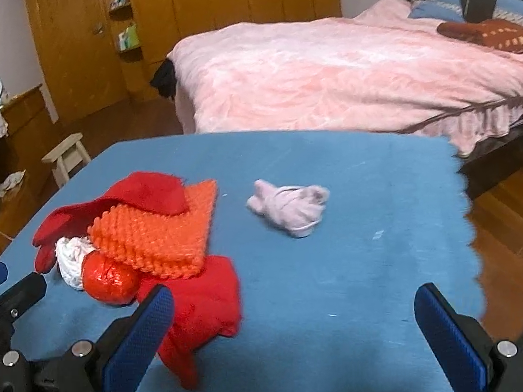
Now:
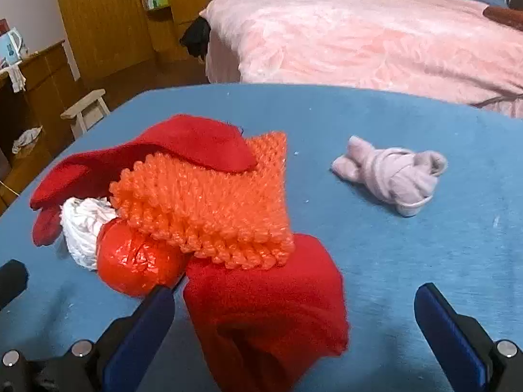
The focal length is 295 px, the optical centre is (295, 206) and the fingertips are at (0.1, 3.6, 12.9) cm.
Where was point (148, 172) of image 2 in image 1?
[111, 218]
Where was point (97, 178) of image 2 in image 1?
[78, 223]
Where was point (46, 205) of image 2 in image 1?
[44, 243]
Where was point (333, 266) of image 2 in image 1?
[235, 276]
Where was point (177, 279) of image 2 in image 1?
[134, 288]
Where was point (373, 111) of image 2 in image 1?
[293, 151]
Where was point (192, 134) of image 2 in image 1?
[144, 188]
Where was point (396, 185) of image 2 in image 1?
[285, 214]
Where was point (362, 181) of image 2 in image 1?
[264, 213]
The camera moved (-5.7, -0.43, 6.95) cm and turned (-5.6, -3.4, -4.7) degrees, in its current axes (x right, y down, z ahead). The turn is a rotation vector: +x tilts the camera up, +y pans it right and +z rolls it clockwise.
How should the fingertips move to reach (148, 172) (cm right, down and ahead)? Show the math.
Match in image 1: (111, 218)
Lens distortion: too large to triangulate
Depth by eye ≈ 13.5 cm
Right of the camera ≈ -7.4 cm
Down from the camera ≈ -1.7 cm
Offset = (right, down, depth) - fingertips = (-7.4, -1.7, 13.5) - (0.1, 3.6, 12.9) = (-7.5, -5.3, 0.6) cm
Between the fingers? no
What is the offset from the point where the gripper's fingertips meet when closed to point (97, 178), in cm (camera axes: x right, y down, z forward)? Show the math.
Match in image 1: (78, 223)
Lens distortion: too large to triangulate
Depth by eye ≈ 16.4 cm
Right of the camera ≈ -13.3 cm
Down from the camera ≈ -1.9 cm
Offset = (right, down, depth) - fingertips = (-13.3, -1.9, 16.4) - (0.1, 3.6, 12.9) = (-13.4, -5.5, 3.5) cm
Between the fingers? no
